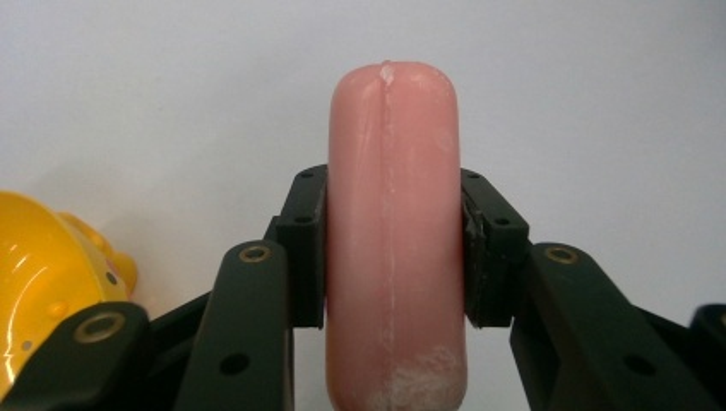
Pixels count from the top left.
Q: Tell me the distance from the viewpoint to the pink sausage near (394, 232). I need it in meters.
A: 0.071 m.
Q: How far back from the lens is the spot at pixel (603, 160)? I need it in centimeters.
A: 22.7 cm.
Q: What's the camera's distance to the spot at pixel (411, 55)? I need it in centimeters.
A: 24.4 cm.
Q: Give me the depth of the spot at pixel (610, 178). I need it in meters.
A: 0.223 m.
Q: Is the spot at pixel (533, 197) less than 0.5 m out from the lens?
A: Yep.
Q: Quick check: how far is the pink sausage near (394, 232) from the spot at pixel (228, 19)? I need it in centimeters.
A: 23.7 cm.
